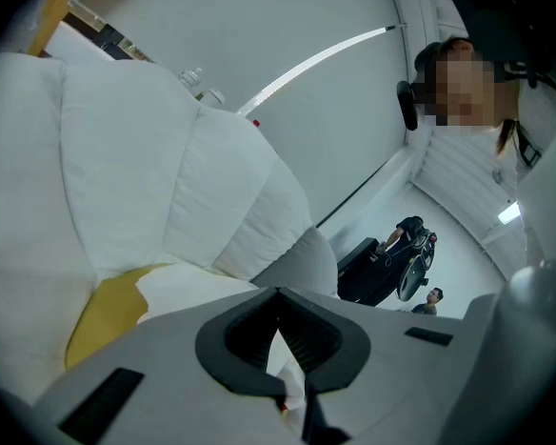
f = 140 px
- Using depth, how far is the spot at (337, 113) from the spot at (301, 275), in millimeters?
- 1418 mm
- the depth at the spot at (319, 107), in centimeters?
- 96.4 cm
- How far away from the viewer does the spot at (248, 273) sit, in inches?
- 16.3 in
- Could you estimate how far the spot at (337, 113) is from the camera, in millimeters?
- 1077 mm
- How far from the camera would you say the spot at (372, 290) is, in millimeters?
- 1630 mm
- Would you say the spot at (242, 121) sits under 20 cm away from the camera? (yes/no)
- No
